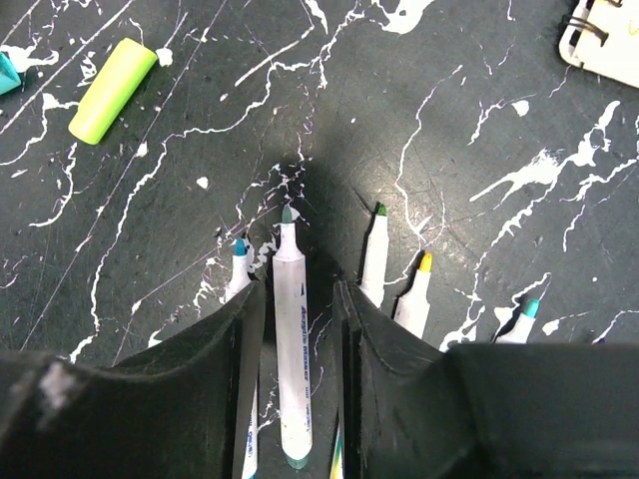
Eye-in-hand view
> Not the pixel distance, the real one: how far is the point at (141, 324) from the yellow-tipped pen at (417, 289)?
11.7 centimetres.
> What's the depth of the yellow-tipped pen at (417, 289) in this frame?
15.5 centimetres.
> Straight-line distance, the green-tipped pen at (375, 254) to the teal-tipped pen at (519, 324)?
6.5 centimetres.
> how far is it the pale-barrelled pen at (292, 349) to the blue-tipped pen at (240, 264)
4.1 centimetres.
